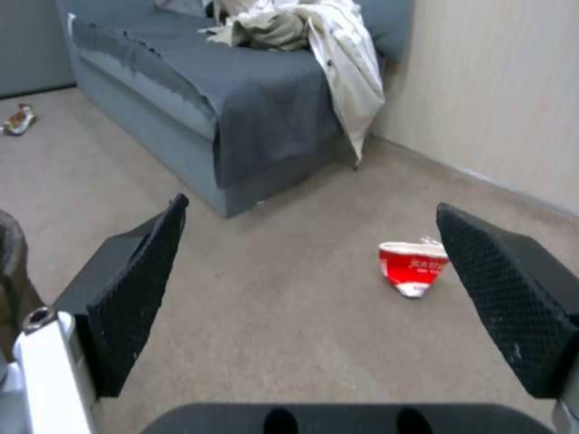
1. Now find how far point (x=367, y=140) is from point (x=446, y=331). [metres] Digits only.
0.783
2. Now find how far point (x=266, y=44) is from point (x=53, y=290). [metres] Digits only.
0.736
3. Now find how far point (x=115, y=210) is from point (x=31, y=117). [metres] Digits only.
0.813
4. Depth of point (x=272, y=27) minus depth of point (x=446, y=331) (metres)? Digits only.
0.320
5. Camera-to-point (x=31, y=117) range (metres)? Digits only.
1.254
